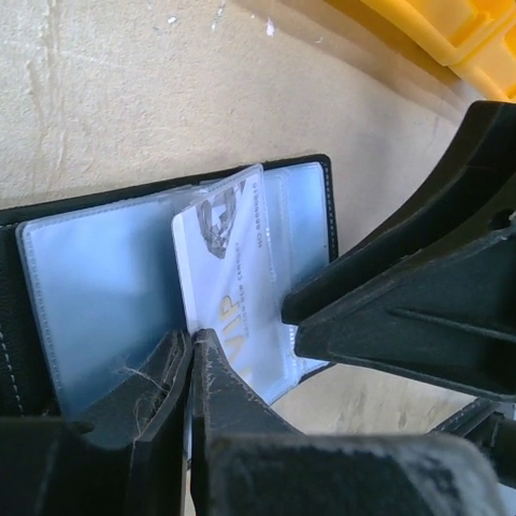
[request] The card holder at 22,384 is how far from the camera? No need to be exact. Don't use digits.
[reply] One hundred nineteen millimetres.
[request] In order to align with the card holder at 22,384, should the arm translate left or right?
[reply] Left.
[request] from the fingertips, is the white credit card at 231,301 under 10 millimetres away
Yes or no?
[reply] No.
